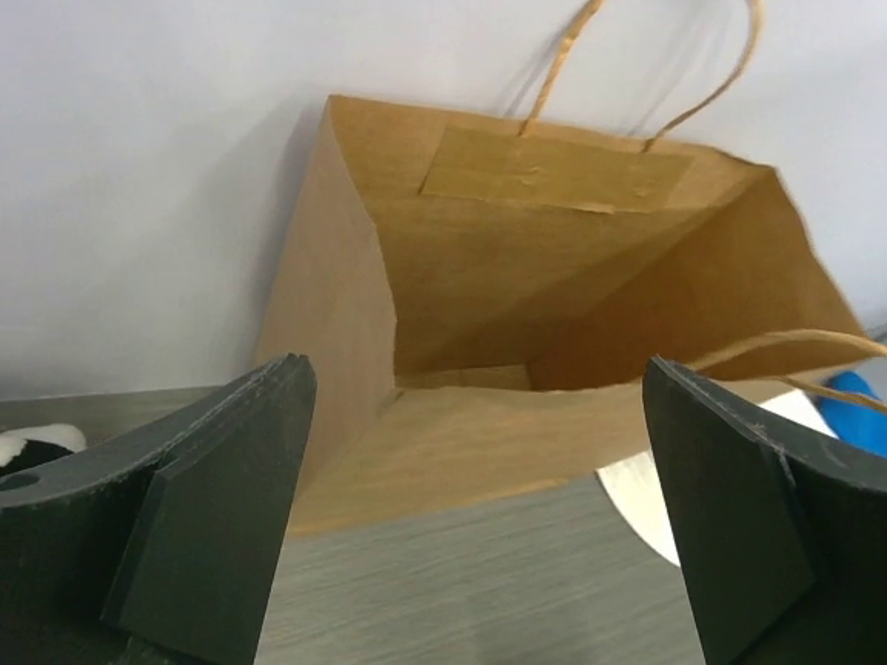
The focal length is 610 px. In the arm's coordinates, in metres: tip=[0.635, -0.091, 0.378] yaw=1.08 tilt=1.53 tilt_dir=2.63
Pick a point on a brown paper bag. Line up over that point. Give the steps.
Brown paper bag: at (536, 280)
Where the gripper would land: (275, 612)
Offset right in the image ≈ 0.108 m
Offset up in the image ≈ 0.178 m
Image right, in the arm's axes = (cos(yaw), sin(yaw)) = (cos(1.08), sin(1.08)) = (0.471, 0.882)
Image up, in the arm's axes = (-sin(yaw), cos(yaw)) = (-0.882, 0.471)
Move = offset right × image right + offset up × image up = 0.108 × (0.471, 0.882) + 0.178 × (-0.882, 0.471) = (-0.106, 0.179) m
New position = tip + move = (0.635, -0.091) + (-0.106, 0.179) = (0.529, 0.088) m
Length of the move = √((-0.106)² + 0.179²) = 0.208 m
Lined up before moving (within 0.02 m)? 0.208 ≥ 0.02, so no
